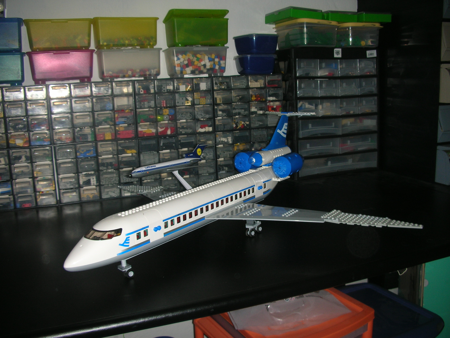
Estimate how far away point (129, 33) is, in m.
1.22
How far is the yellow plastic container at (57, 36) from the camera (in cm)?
119.8
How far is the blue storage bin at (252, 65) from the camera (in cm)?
142.0
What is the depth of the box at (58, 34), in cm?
119.8
